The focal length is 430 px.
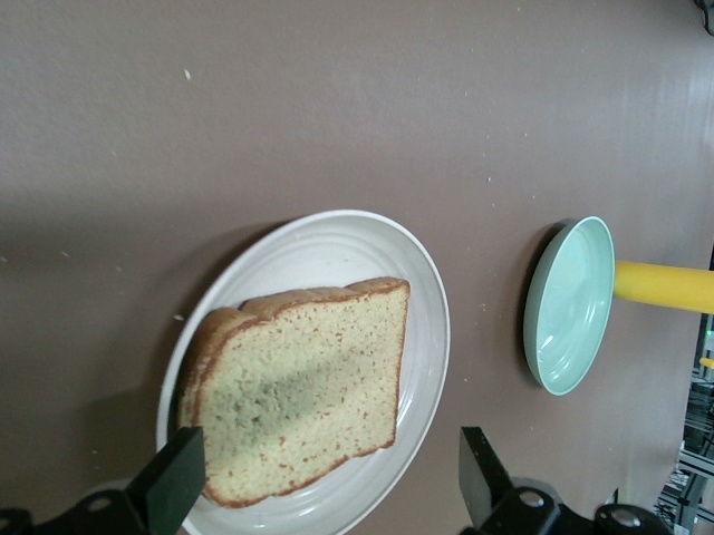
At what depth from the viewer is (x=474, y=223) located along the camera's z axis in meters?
0.359

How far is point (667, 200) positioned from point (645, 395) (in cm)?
39.8

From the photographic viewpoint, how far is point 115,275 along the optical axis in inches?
7.22

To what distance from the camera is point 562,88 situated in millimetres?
427

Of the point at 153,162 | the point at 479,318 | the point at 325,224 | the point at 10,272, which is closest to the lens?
the point at 10,272

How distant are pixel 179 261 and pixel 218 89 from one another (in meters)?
0.082

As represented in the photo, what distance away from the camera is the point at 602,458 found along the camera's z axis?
731 mm

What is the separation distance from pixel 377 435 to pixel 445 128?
0.220 meters

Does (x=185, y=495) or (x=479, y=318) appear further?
(x=479, y=318)

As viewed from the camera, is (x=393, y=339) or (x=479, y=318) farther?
(x=479, y=318)

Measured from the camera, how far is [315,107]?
237 mm

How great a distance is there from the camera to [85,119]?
0.549ft

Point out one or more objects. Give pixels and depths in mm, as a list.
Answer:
- yellow squeeze bottle [664,285]: 515 mm
- beige plate [430,323]: 307 mm
- mint-green plate [569,307]: 512 mm

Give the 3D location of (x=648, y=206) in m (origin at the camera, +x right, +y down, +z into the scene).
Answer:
(0.460, -0.105, 0.685)

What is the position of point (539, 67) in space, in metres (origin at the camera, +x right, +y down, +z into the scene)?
(0.163, -0.187, 0.391)

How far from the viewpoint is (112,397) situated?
19.0 centimetres

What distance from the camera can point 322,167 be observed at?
0.810 feet

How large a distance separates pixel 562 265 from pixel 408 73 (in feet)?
0.992
